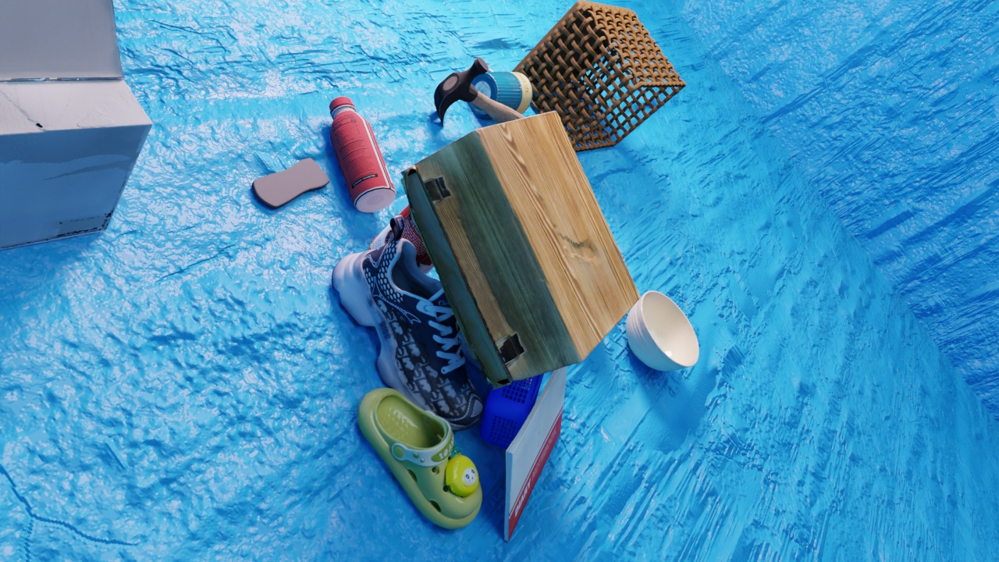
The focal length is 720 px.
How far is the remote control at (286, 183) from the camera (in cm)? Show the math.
Edges: (258, 197), (321, 169)
Physical size across the line of sight ≈ 9.2 cm
Size in the image = sqrt((321 - 258)^2 + (197 - 169)^2) = 69 px
Depth = focal length * physical size / size in the image = 720 * 9.2 / 69 = 96.0 cm
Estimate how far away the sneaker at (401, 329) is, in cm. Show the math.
Edges: (368, 249), (465, 429)
Physical size across the line of sight ≈ 25.1 cm
Size in the image = sqrt((465 - 368)^2 + (429 - 249)^2) = 204 px
Depth = focal length * physical size / size in the image = 720 * 25.1 / 204 = 88.6 cm
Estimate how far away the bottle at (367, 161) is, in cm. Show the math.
Edges: (336, 97), (379, 209)
Physical size across the line of sight ≈ 17.2 cm
Size in the image = sqrt((379 - 336)^2 + (209 - 97)^2) = 120 px
Depth = focal length * physical size / size in the image = 720 * 17.2 / 120 = 103.2 cm
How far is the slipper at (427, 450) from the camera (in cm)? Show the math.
Edges: (376, 388), (472, 520)
Physical size across the line of sight ≈ 18.7 cm
Size in the image = sqrt((472 - 376)^2 + (520 - 388)^2) = 163 px
Depth = focal length * physical size / size in the image = 720 * 18.7 / 163 = 82.6 cm
